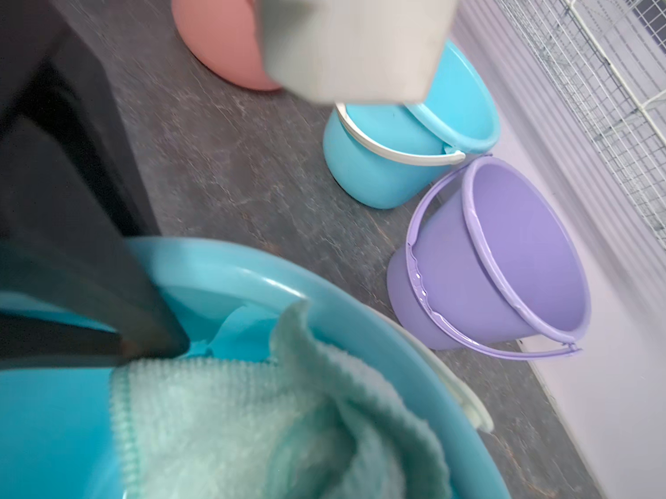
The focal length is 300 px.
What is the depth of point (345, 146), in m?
0.399
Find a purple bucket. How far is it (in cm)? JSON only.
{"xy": [486, 281], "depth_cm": 27.6}
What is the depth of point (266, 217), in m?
0.365
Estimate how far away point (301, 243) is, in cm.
37.7
